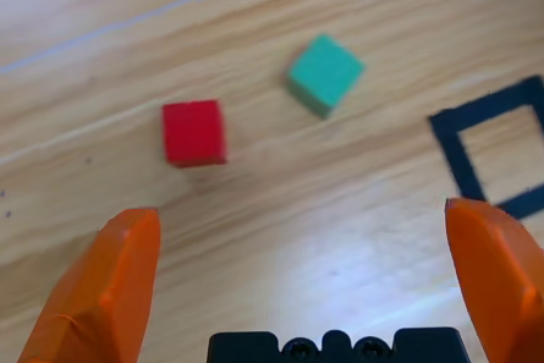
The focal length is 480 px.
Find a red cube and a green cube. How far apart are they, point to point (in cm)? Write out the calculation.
Red cube: pixel (194, 143), depth ≈ 32.7 cm
Green cube: pixel (328, 70), depth ≈ 33.6 cm
Difference in the image plane ≈ 10.5 cm
Depth difference = 33.6 - 32.7 = 0.9 cm
Straight-line distance = √(difference in the image plane² + depth difference²) = √(10.5² + 0.9²) = 10.5 cm
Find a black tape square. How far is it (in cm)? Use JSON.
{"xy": [528, 92], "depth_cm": 38.2}
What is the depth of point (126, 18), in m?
0.374
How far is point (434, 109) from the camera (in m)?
0.378
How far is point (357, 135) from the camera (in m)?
0.374
